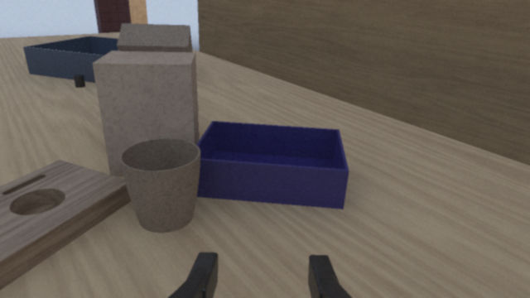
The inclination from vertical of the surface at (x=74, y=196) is 90 degrees.
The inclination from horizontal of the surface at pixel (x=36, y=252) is 90 degrees.
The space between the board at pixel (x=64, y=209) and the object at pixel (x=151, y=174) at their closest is 0.6 in.
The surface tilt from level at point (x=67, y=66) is 90 degrees.
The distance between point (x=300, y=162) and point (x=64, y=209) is 9.2 in.
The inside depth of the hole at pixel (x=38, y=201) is 0.6 in.
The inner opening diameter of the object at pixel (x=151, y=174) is 2.3 in.
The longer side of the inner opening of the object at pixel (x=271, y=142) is 5.4 in.
